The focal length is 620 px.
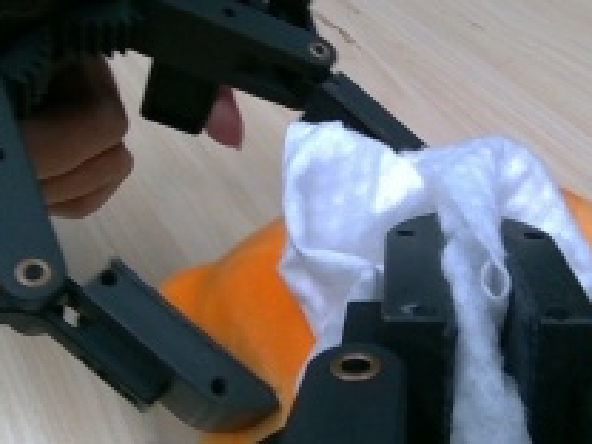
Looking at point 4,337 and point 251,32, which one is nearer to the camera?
point 251,32

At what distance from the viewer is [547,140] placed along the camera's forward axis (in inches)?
12.26

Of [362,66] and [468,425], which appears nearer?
[468,425]

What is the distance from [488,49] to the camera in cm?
37.5

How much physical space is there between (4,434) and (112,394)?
0.115ft

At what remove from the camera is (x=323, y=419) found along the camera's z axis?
0.201 feet

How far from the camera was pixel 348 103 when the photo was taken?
16.0 centimetres

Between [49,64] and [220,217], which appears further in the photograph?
[220,217]

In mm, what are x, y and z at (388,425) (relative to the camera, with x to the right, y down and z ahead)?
(9, 20, 59)

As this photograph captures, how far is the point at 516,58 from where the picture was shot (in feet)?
1.203

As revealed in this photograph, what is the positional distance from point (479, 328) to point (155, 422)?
16.6 centimetres

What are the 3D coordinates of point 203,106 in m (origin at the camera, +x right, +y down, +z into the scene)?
(-0.025, -0.032, 0.181)

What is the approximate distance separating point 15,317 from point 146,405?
29 millimetres

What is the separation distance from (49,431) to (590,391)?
20.5 centimetres

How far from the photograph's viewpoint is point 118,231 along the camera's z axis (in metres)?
0.288

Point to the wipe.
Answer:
(368, 203)

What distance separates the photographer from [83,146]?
177 millimetres

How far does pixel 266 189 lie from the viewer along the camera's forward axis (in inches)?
11.88
